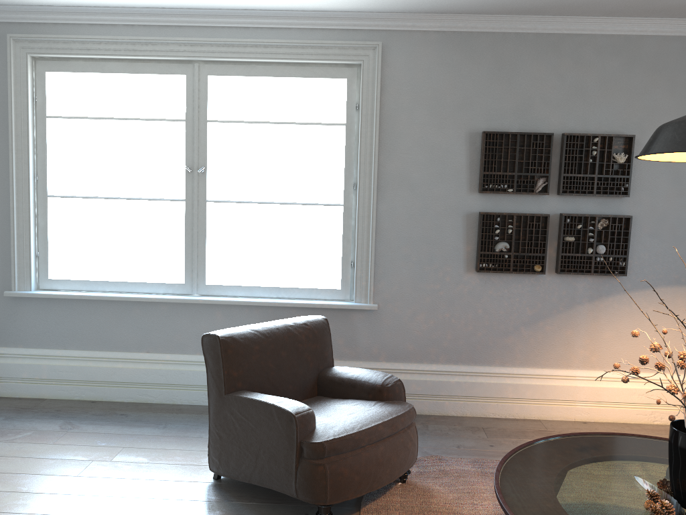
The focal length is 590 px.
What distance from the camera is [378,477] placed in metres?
2.76

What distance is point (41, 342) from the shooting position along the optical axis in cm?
431

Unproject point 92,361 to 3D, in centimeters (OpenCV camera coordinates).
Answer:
(-180, 78, 428)

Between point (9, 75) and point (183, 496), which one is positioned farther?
point (9, 75)

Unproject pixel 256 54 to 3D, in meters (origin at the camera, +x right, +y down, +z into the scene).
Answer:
(-0.59, -1.36, 4.05)

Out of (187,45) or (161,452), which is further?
(187,45)

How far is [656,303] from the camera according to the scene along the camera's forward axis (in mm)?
4118

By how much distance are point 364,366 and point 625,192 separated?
2156 millimetres

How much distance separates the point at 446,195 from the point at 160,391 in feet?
8.08

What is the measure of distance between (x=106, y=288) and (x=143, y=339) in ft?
1.50

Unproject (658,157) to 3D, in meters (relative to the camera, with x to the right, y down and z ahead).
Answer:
(1.13, -0.35, 2.13)

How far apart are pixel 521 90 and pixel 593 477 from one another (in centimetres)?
267

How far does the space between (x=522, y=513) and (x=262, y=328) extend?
5.56 ft

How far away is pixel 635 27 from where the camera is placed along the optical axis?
3.94 metres

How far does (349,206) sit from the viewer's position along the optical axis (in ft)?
13.7

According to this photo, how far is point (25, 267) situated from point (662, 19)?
15.3 ft

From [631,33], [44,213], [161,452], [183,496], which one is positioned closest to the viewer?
[183,496]

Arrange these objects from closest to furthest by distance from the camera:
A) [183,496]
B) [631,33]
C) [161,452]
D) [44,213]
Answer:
[183,496]
[161,452]
[631,33]
[44,213]

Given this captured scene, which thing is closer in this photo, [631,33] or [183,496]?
[183,496]

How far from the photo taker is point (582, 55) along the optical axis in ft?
13.1

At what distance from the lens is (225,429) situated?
299cm

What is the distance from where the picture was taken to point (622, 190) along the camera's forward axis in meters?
4.01

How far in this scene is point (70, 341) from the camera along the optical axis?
430 cm
